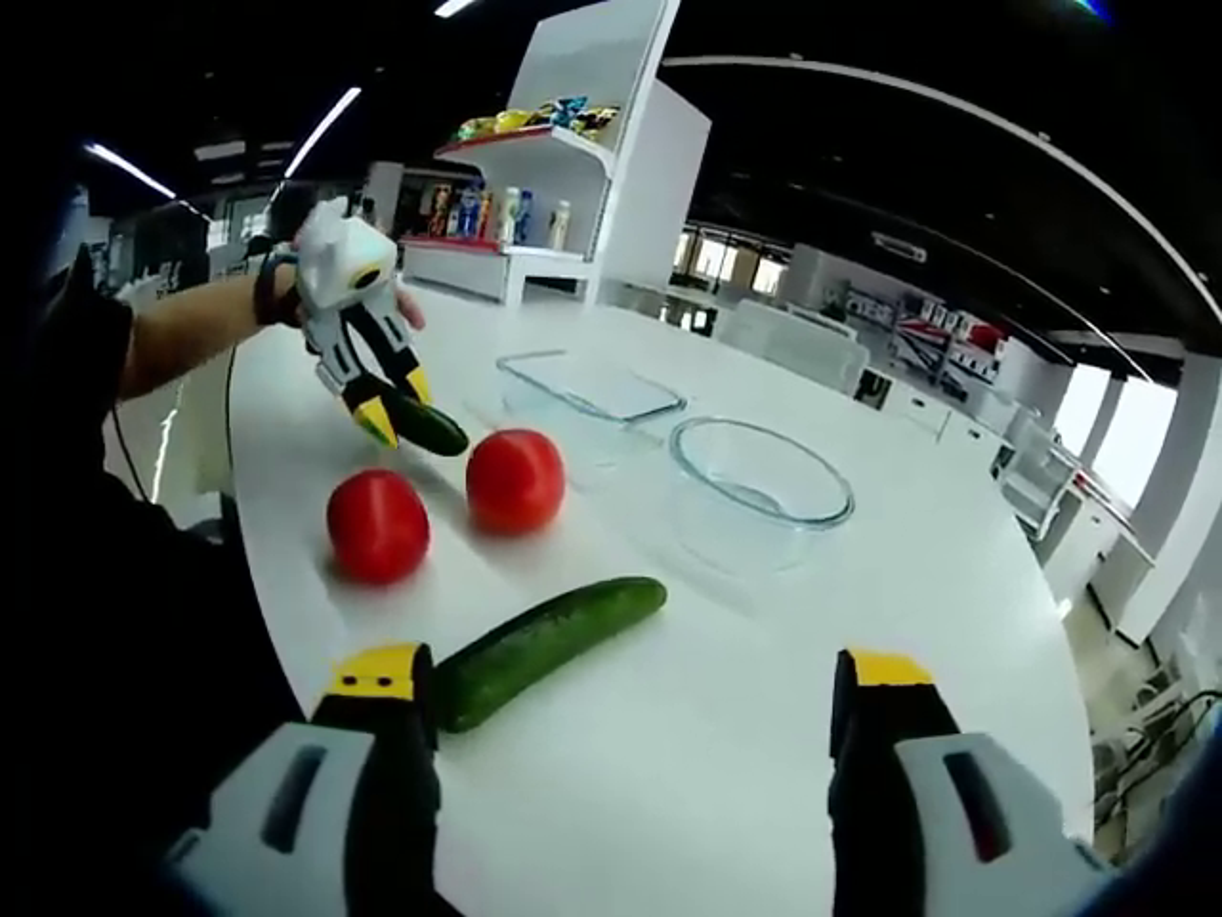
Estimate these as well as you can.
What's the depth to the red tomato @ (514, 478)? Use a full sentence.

As far as I can tell, the red tomato @ (514, 478) is 25.5 cm from the camera.

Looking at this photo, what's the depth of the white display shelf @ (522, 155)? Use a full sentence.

In camera coordinates, the white display shelf @ (522, 155) has a depth of 102.2 cm.

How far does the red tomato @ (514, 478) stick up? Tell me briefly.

As it sits, the red tomato @ (514, 478) is 6.5 cm tall.

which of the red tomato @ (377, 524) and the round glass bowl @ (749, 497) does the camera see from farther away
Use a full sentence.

For the red tomato @ (377, 524) versus the round glass bowl @ (749, 497), the deeper object is the round glass bowl.

